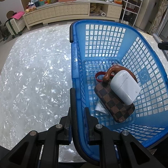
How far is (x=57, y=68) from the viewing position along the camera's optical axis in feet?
0.879

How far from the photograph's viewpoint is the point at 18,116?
0.195 meters

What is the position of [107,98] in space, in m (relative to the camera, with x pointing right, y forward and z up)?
(0.053, 0.185, -0.031)

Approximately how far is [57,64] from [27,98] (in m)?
0.150

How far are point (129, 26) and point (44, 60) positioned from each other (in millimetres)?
303

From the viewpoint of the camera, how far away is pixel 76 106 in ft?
0.290

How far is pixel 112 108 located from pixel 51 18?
5.478ft

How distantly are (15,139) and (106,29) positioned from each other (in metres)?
0.426

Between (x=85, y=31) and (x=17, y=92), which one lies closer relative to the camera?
(x=85, y=31)

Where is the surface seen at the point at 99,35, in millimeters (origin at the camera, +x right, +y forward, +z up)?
(43, 206, 133)

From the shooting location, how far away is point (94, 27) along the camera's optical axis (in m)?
0.181

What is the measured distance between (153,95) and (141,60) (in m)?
0.094

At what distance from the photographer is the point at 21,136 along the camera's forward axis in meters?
0.170

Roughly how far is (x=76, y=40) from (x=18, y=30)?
5.991 ft

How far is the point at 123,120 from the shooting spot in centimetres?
16.8

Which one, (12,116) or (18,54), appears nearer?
(12,116)

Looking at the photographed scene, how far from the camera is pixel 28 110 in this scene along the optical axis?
206 millimetres

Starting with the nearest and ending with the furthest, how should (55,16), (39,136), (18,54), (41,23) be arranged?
(39,136)
(18,54)
(55,16)
(41,23)

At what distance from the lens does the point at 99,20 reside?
16.8 cm

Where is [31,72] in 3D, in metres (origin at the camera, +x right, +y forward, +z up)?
(-0.187, 0.261, 0.044)

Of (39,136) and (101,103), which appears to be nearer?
(39,136)

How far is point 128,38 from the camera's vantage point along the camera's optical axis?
0.200 metres

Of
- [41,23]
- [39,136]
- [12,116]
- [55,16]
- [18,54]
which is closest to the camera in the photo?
[39,136]
